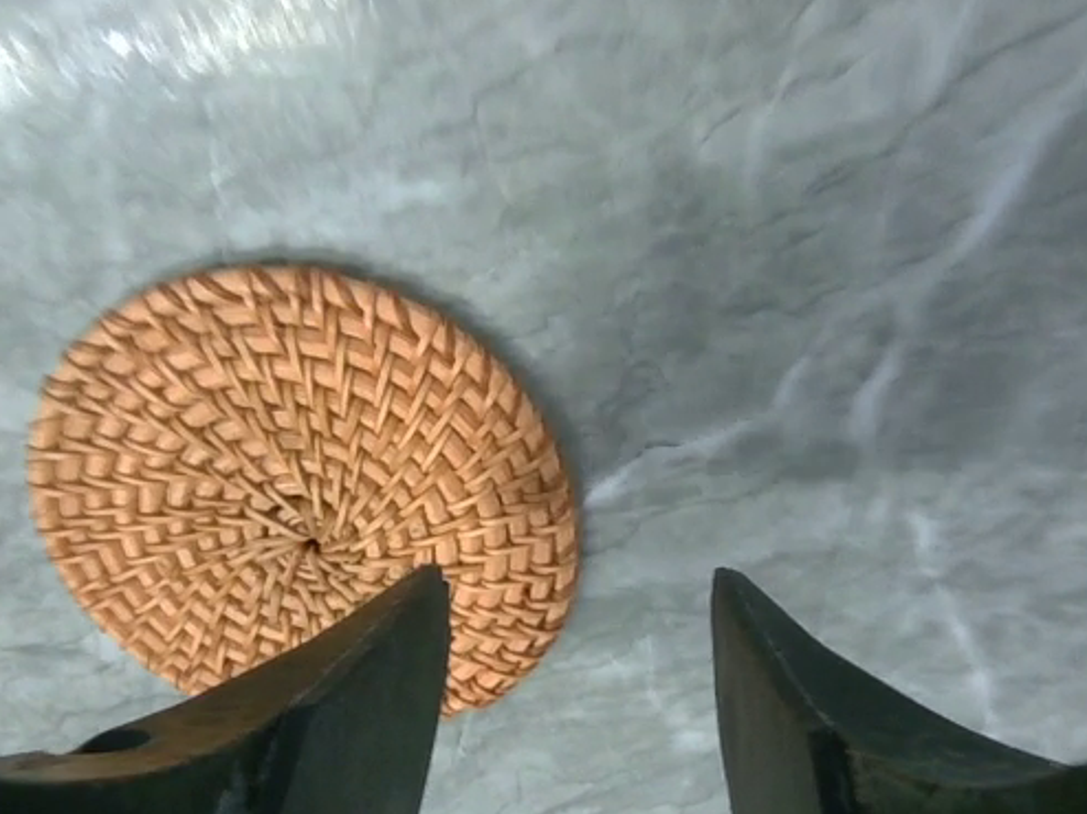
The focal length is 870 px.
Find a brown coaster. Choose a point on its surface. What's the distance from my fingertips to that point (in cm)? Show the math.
Where the fingertips would meet: at (577, 587), depth ≈ 14.9 cm
Brown coaster: at (262, 441), depth ≈ 15.9 cm
Ahead = object depth − fingertip depth = 15.9 − 14.9 = 1.0 cm
Right of the fingertips ≈ -5.8 cm
Down from the fingertips ≈ -2.6 cm
Distance = √(ahead² + right² + down²) = √(1.0² + (-5.8)² + (-2.6)²) = 6.4 cm
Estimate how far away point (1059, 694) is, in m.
0.198
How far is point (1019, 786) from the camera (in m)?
0.041
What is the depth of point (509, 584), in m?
0.173
